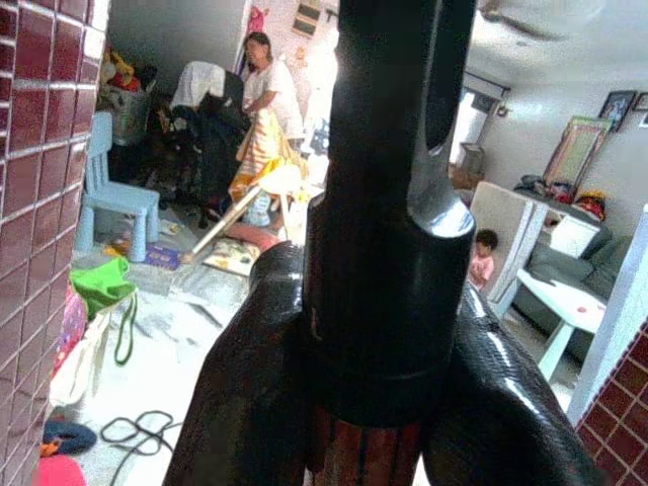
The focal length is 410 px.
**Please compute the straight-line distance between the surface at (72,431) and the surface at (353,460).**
1218 mm.

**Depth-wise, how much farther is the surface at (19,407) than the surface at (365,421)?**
390 mm.

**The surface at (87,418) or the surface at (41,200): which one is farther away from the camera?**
The surface at (87,418).

